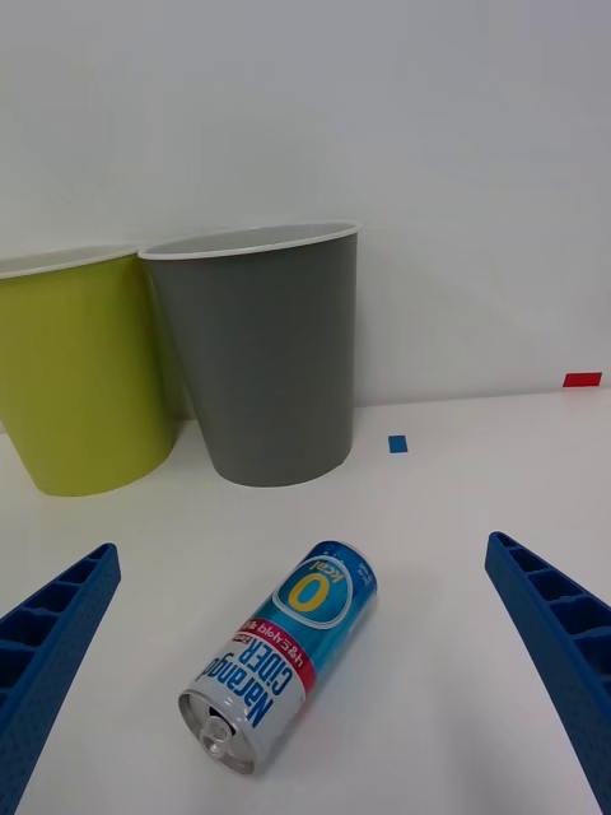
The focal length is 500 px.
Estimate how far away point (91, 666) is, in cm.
32.4
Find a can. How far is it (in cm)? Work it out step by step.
Pixel: (284, 651)
Opposite edges: (205, 749), (369, 565)
Span in pixels = sqrt((369 - 205)^2 + (749 - 565)^2) = 246 px
True span: about 13.9 cm
Depth = focal length * true span / span in pixels = 500 * 13.9 / 246 = 28.3 cm
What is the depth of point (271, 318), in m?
0.407
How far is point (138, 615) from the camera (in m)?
0.359
